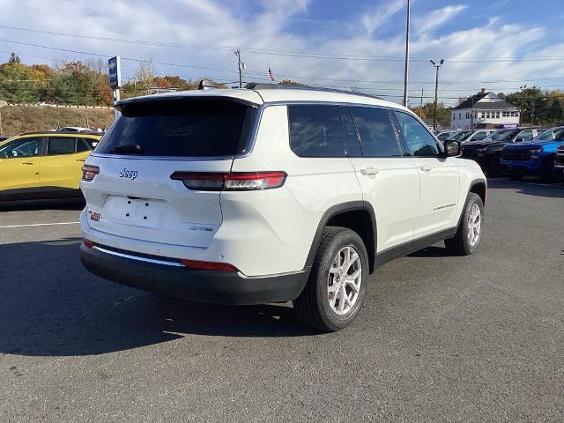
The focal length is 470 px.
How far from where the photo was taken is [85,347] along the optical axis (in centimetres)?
350

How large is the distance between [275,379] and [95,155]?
2264mm

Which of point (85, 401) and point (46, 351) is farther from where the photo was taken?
point (46, 351)

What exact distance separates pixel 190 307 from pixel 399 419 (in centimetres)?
228

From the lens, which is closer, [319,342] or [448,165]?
[319,342]

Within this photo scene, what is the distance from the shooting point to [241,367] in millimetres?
3197

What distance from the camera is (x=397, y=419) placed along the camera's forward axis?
261 centimetres

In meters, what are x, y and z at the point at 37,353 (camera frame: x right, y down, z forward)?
(-1.77, 1.03, 3.40)

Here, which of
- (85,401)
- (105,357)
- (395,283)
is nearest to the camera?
(85,401)

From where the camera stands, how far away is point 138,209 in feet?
11.0

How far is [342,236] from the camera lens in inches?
143

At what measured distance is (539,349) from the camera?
3438mm

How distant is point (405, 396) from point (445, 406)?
0.76 ft

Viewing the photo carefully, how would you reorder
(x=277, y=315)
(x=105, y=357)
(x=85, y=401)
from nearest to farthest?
(x=85, y=401)
(x=105, y=357)
(x=277, y=315)

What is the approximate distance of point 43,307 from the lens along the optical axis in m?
4.32

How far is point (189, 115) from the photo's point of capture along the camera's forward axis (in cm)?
336

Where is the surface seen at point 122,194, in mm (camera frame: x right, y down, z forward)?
(-1174, -126, 3443)

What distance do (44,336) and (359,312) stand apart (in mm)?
2581

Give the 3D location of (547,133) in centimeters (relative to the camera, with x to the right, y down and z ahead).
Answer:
(951, -279, 1680)

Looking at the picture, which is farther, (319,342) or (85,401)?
(319,342)

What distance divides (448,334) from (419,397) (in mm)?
1013

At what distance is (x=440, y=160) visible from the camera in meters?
5.26

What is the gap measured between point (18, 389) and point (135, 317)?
4.01 feet
